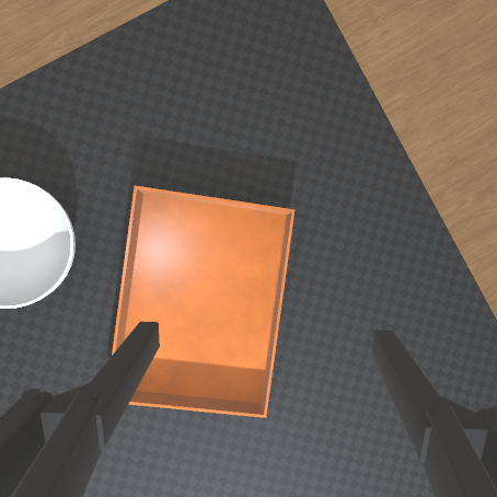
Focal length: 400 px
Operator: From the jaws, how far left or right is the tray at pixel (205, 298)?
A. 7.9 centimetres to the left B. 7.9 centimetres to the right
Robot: A. 7.9 centimetres to the left
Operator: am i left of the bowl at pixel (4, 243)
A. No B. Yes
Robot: A. No
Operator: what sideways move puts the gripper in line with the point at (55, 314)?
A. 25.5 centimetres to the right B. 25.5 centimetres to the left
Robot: B. 25.5 centimetres to the left
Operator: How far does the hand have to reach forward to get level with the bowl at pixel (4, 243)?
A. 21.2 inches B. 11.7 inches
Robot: B. 11.7 inches
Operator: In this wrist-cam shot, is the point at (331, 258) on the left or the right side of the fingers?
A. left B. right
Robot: B. right
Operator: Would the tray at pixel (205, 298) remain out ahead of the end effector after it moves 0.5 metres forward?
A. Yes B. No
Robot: B. No
